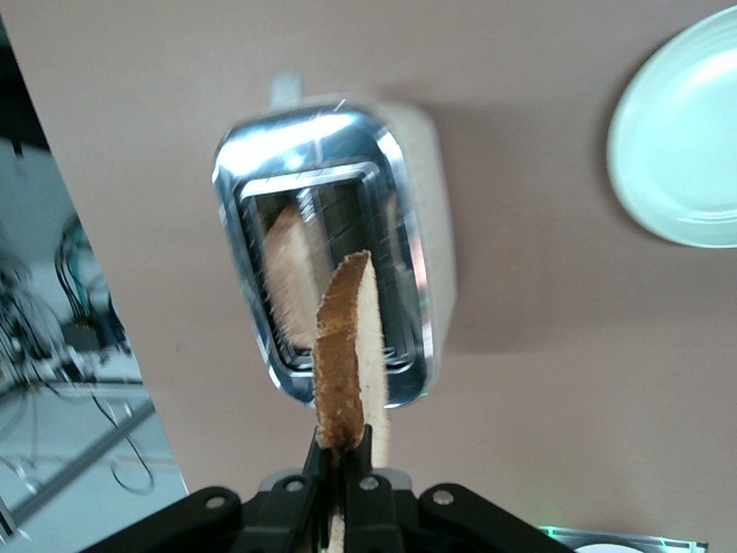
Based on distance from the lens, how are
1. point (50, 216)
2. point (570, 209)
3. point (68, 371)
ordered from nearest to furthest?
point (570, 209)
point (50, 216)
point (68, 371)

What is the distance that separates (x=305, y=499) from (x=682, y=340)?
0.495m

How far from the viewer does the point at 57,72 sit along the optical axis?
1.780 feet

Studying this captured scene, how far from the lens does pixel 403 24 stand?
16.91 inches

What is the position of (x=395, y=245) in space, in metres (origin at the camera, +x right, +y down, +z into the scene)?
(0.017, -0.025, 0.318)

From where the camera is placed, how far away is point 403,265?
0.323 m

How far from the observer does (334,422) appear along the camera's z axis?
0.460ft

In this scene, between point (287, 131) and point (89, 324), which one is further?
point (89, 324)

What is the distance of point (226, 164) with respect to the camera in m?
0.328

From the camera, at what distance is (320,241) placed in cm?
33.6

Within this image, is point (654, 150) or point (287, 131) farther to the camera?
point (654, 150)

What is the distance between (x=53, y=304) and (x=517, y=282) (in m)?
1.861

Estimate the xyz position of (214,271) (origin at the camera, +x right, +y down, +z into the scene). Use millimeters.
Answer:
(-209, -13, 591)

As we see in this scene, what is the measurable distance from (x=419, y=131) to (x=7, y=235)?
189.0cm

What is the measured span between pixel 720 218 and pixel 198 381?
675 millimetres

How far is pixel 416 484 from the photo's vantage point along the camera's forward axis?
0.636m

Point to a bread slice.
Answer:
(343, 350)

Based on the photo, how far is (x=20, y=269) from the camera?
1695mm
